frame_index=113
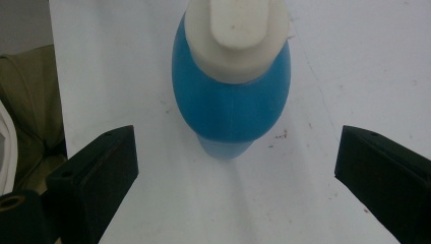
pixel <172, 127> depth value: 254 mm
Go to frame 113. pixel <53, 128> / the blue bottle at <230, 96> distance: 448 mm
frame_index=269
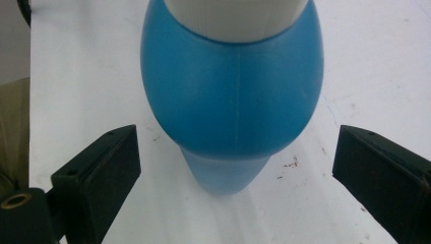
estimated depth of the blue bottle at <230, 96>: 49 mm
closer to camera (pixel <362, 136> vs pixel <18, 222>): Pixel <18, 222>
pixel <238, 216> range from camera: 193 mm
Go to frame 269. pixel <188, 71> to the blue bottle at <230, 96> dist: 11 mm
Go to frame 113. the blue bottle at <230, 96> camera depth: 82 mm
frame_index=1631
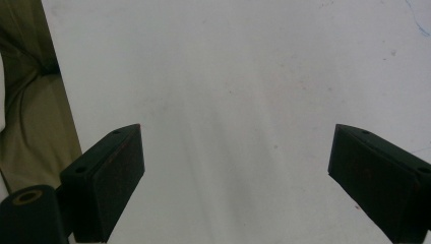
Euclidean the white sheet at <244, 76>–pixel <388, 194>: 137 mm
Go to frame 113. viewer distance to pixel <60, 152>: 431 mm
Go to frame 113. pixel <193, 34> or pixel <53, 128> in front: Pixel <193, 34>
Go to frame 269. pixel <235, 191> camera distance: 182 mm
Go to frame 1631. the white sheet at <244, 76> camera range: 187 mm
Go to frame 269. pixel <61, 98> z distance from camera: 235 mm
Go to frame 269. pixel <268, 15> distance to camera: 38 mm
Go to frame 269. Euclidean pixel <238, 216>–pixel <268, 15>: 185 mm
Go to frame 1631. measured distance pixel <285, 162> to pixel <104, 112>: 161 mm
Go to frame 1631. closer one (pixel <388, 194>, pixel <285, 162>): Pixel <388, 194>
